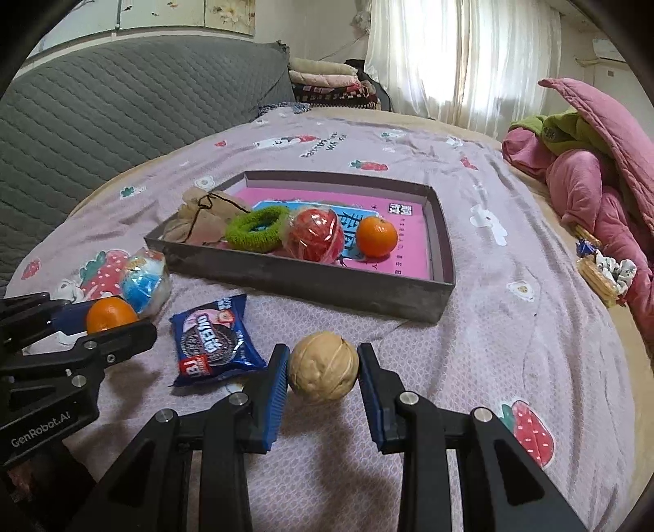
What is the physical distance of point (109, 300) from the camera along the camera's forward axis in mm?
107

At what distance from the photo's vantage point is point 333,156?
0.50m

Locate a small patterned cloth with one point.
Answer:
[619, 273]

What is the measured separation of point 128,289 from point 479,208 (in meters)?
0.47

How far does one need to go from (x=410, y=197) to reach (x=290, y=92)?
1.78m

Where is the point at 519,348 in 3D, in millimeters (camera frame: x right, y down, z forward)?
(164, 52, 159)

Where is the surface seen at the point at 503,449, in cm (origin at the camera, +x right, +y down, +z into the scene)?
(5.2, 4.7, 4.7)

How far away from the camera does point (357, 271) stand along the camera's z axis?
0.558ft

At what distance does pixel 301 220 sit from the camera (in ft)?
0.63

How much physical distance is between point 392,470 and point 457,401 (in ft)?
0.19

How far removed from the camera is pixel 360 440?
122 mm

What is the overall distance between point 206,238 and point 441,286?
22.1 cm

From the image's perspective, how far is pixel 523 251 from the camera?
0.846 feet

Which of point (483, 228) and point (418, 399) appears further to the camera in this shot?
point (483, 228)

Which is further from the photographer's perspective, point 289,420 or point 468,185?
point 468,185

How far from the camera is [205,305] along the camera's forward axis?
0.17 meters

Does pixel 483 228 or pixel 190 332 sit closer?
pixel 190 332

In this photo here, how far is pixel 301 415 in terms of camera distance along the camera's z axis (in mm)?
135
